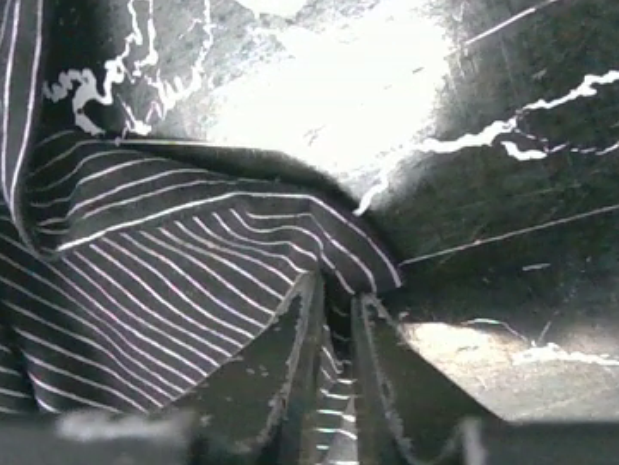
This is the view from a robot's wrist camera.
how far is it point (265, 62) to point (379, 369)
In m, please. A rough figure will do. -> About 0.07 meters apart.
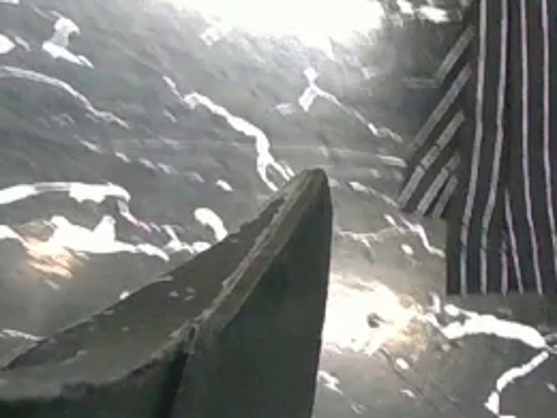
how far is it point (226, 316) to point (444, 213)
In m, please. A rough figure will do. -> About 0.13 meters apart.
